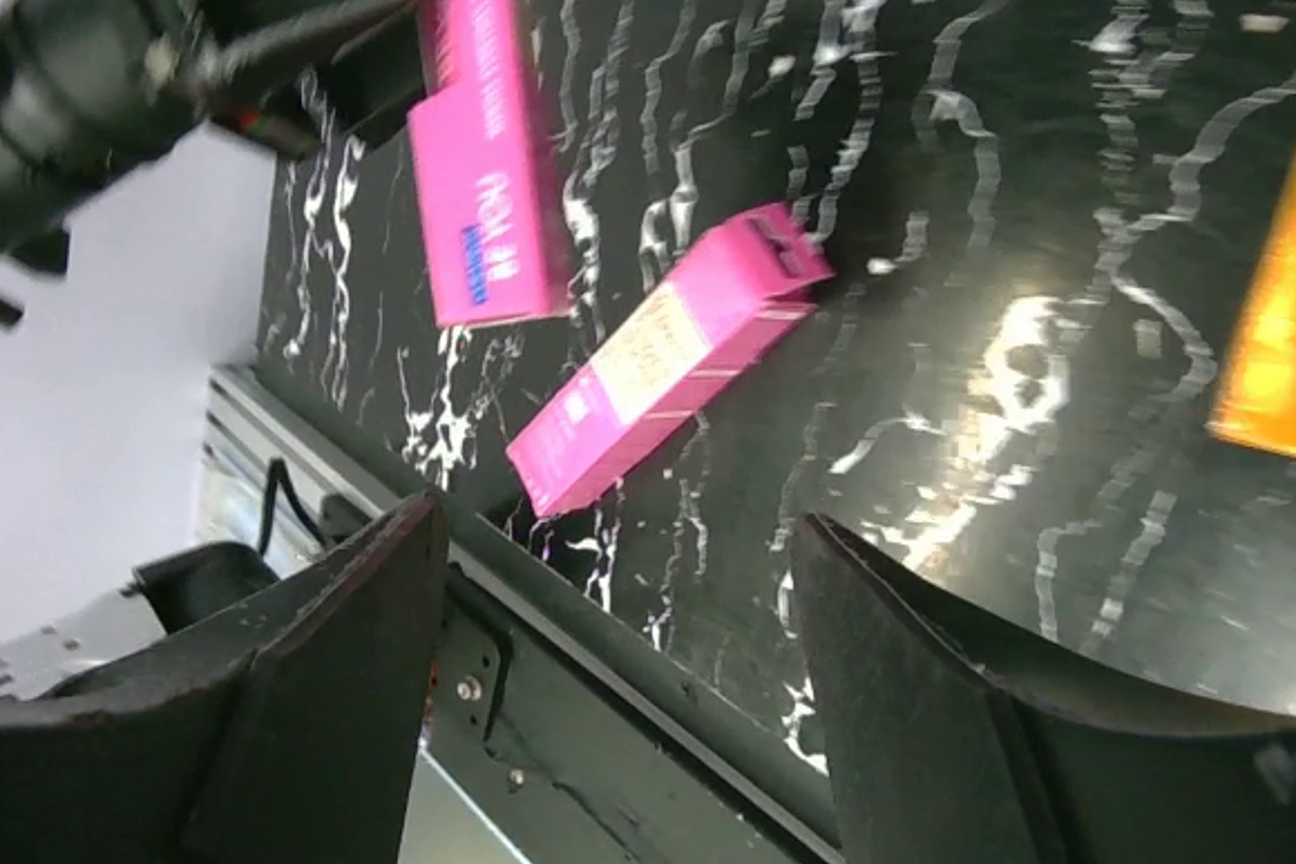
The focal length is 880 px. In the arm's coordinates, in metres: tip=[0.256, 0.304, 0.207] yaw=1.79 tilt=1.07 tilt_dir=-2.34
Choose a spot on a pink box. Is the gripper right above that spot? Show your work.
Pink box: pixel (736, 293)
Spot straight below the gripper: (1034, 458)
Offset right in the picture: about -0.092 m
Offset up in the picture: about 0.059 m
Picture right, in the arm's axes = (cos(yaw), sin(yaw)) = (cos(1.79), sin(1.79)) = (-0.217, 0.976)
Picture up, in the arm's axes = (-sin(yaw), cos(yaw)) = (-0.976, -0.217)
Move = offset right * picture right + offset up * picture up = -0.092 * (-0.217, 0.976) + 0.059 * (-0.976, -0.217) = (-0.038, -0.103) m
Goal = tip + move = (0.256, 0.304) + (-0.038, -0.103) = (0.218, 0.201) m
Distance to move = sqrt((-0.038)^2 + (-0.103)^2) = 0.110 m
Lined up (within 0.02 m)? 0.110 >= 0.02, so no
